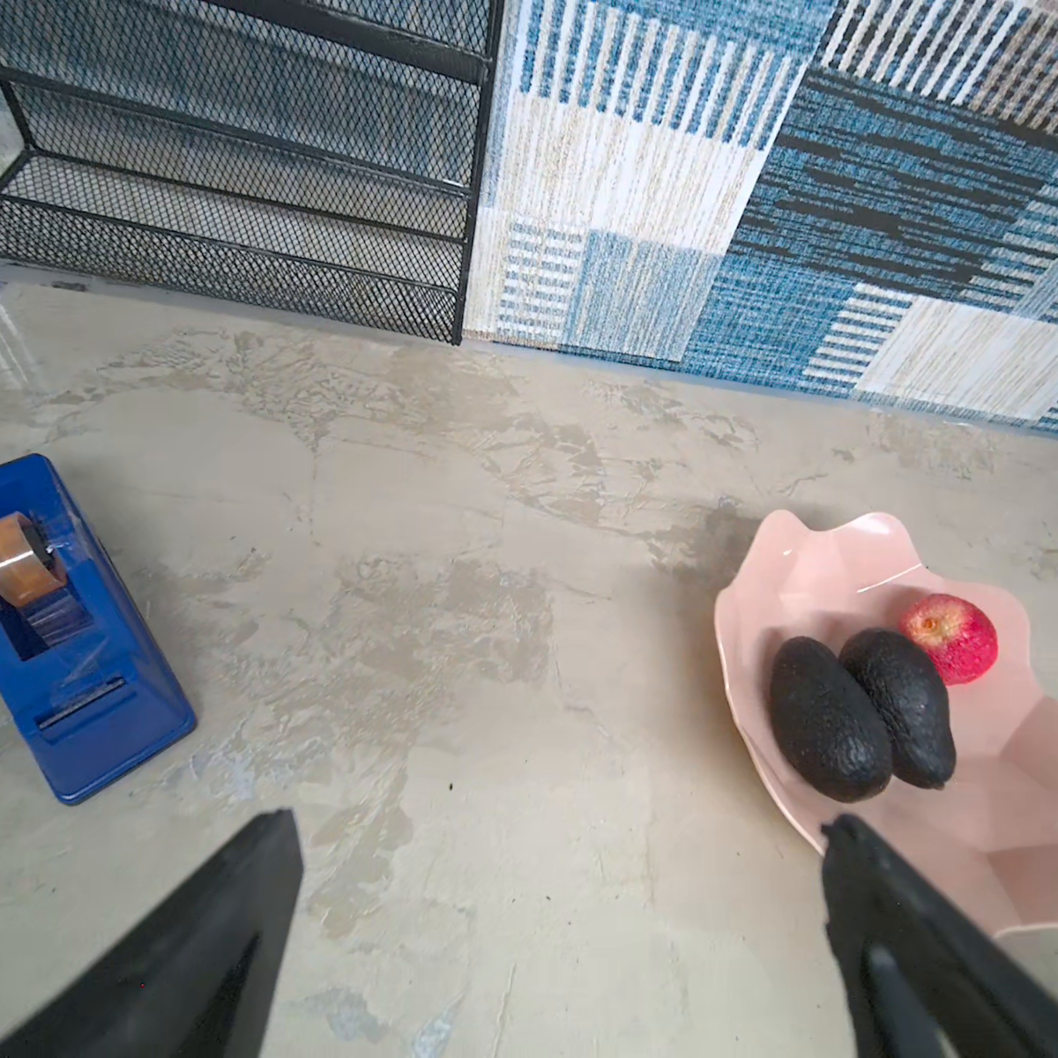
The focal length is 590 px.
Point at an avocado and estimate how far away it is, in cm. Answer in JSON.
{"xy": [832, 740], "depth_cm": 33.1}
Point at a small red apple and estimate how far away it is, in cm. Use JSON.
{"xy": [944, 622], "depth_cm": 38.8}
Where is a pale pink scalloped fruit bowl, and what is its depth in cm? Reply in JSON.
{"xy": [991, 835], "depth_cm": 35.5}
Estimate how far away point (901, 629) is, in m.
0.41
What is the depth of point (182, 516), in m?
0.39
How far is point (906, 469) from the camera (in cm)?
59.2
